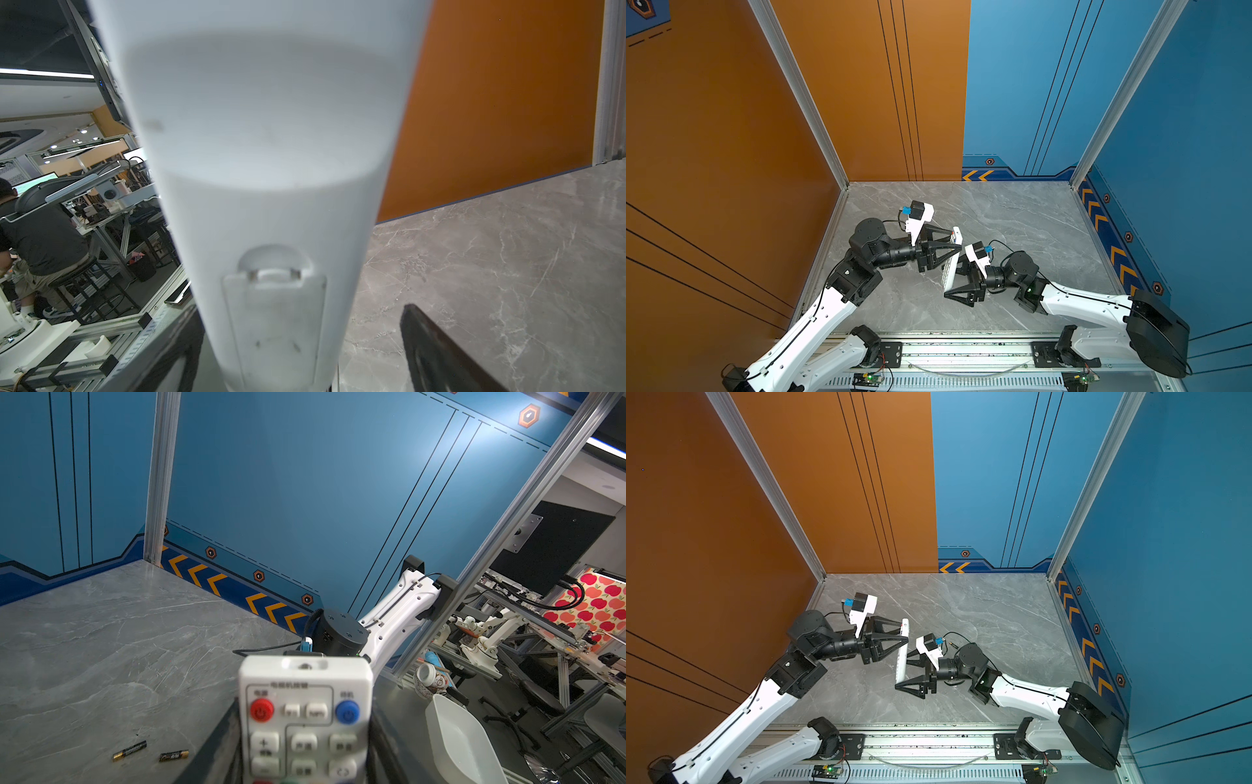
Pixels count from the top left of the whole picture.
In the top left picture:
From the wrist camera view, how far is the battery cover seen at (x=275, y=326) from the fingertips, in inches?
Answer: 1.6 inches
